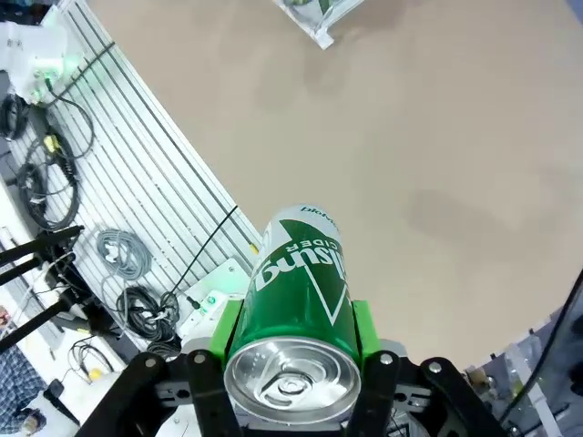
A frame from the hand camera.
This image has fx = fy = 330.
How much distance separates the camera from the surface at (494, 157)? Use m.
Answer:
~0.361 meters
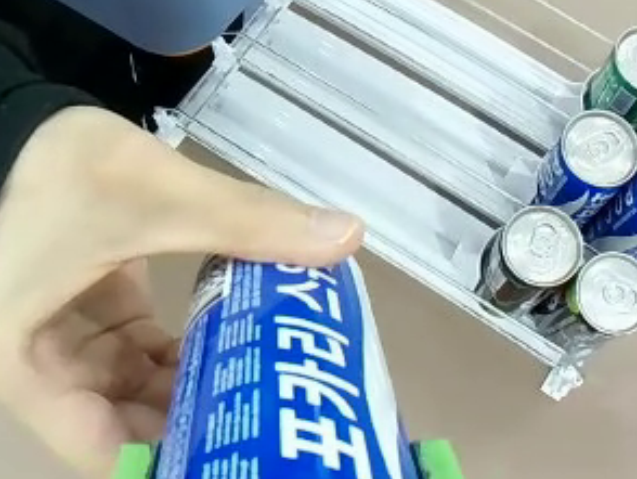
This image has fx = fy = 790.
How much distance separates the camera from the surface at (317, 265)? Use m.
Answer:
~0.190 meters
